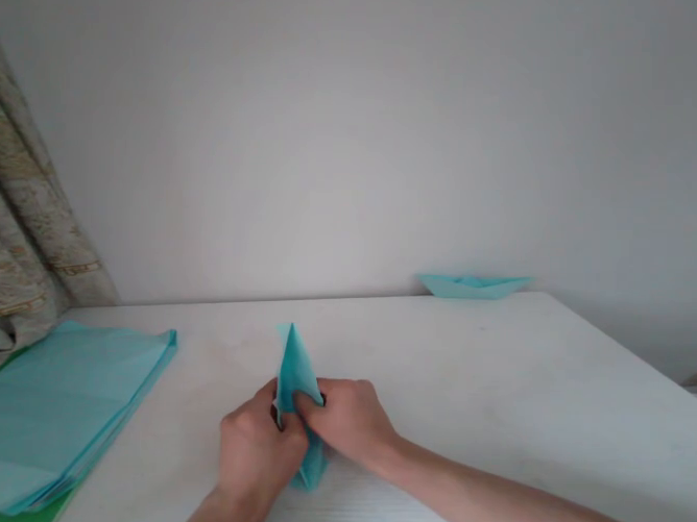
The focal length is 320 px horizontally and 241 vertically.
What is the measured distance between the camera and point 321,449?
28.2cm

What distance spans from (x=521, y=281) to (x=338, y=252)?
344 millimetres

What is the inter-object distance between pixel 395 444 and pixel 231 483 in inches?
5.57

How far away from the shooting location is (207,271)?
1.906 ft

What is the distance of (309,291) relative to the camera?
59.3 cm

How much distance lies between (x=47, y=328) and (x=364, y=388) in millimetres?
470

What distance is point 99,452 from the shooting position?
0.899ft

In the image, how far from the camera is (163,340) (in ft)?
1.445

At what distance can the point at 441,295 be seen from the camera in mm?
630

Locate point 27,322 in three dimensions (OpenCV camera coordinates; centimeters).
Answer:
(-44.7, 11.2, 37.1)

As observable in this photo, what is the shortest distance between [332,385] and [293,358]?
0.166 ft

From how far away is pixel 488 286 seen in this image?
0.642 m

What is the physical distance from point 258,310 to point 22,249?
0.352 meters

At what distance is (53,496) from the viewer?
224 mm

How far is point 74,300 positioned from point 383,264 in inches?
23.22

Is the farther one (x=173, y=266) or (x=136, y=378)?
(x=173, y=266)

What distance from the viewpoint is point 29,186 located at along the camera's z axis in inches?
13.86

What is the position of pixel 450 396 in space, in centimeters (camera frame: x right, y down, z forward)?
(12.4, 22.2, 40.6)

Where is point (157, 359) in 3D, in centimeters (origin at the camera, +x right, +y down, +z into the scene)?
(-27.0, 18.5, 40.4)
